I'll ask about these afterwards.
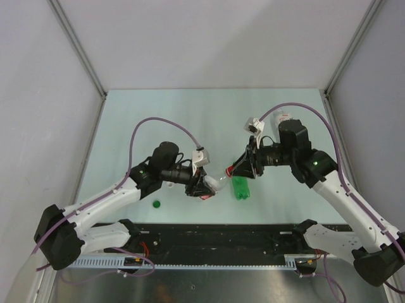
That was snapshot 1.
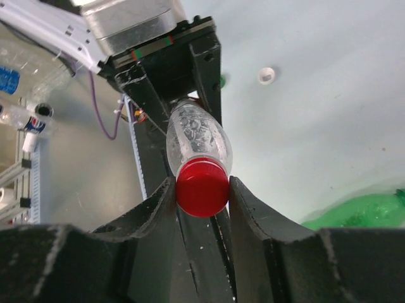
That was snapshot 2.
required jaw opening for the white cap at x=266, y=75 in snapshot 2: 3 cm
